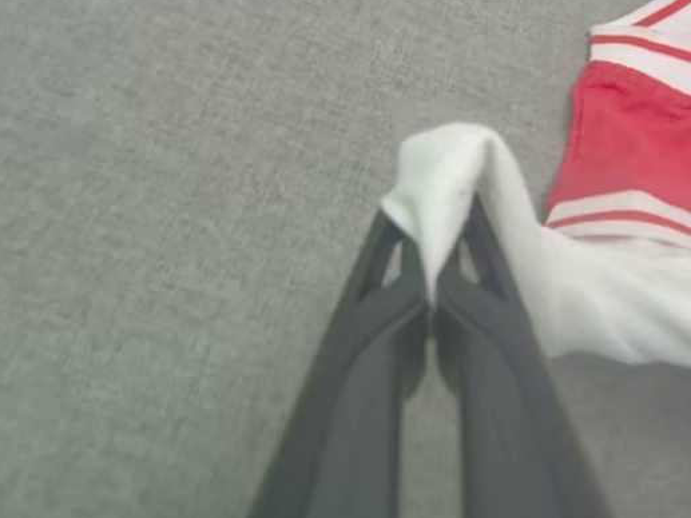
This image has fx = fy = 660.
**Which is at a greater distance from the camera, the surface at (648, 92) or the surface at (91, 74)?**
the surface at (648, 92)

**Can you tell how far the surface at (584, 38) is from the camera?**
about 21cm

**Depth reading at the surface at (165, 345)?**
about 16cm

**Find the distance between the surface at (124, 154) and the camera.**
about 17cm

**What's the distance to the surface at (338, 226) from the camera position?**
about 17cm

